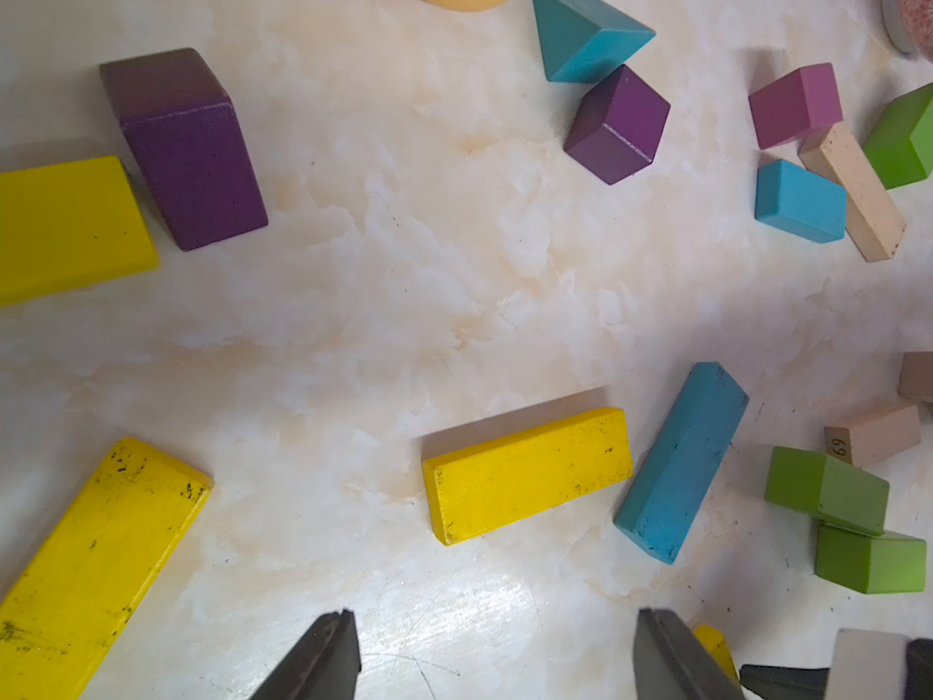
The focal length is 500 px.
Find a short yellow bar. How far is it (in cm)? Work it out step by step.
Position in the image: (508, 479)
Opposite edges: (517, 433), (540, 511)
Apparent span = √((540 − 517)² + (511 − 433)²) = 81 px
Physical span ≈ 3.1 cm
Distance = focal length × physical span / apparent span = 500 × 3.1 / 81 = 19.1 cm
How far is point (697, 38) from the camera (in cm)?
27.1
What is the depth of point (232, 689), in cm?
16.9
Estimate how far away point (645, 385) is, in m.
0.25
